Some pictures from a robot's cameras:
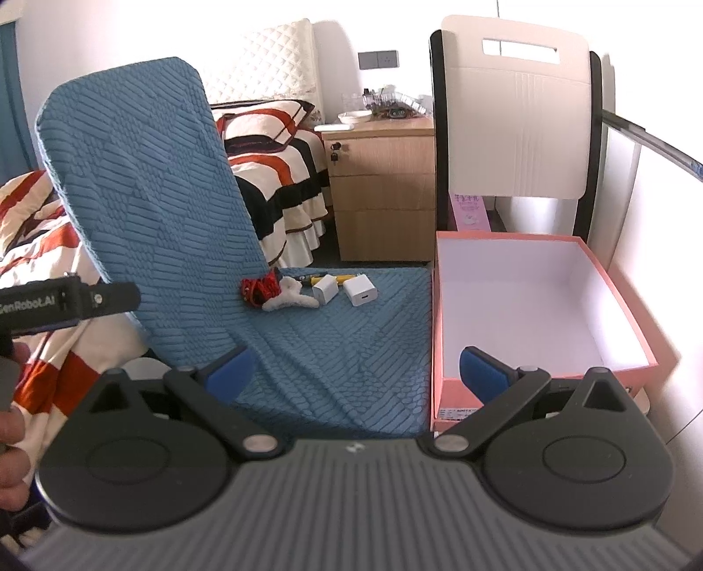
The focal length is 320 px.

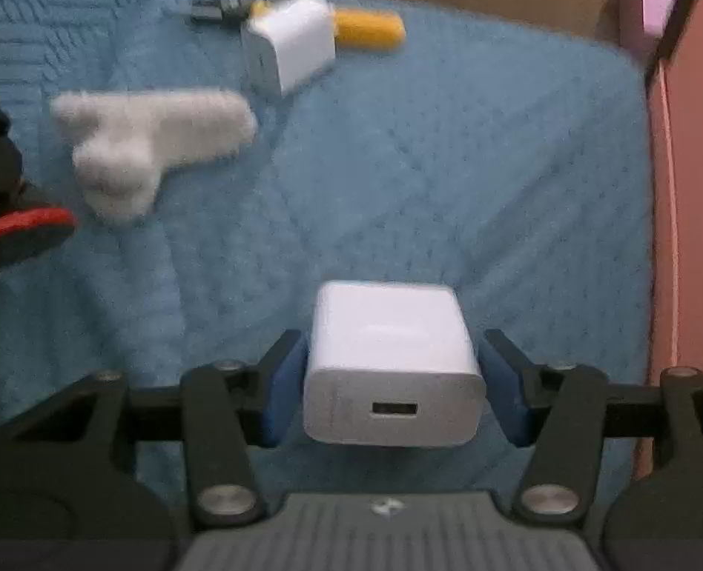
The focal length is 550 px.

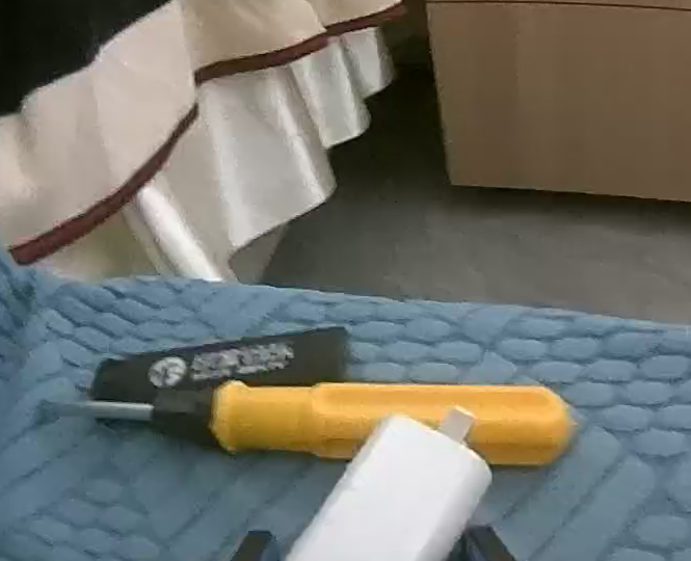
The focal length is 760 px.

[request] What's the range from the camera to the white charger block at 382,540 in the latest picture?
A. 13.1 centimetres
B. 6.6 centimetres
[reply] A
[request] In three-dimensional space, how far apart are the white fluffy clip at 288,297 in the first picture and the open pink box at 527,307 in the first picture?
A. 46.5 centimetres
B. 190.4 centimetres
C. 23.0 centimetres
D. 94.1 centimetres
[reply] A
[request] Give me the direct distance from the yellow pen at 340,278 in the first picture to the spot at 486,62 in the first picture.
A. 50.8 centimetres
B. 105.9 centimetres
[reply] A
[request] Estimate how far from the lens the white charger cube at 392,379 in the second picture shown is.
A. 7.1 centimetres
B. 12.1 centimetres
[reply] B
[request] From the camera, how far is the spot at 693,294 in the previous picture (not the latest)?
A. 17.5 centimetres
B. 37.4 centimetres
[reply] A
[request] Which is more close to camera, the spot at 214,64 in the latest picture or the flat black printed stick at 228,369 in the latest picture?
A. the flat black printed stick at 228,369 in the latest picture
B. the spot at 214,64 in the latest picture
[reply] A
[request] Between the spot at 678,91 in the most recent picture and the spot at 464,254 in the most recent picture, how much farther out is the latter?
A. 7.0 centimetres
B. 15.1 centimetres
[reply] B
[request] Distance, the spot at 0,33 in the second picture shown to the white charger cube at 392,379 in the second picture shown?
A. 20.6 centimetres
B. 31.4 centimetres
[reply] B
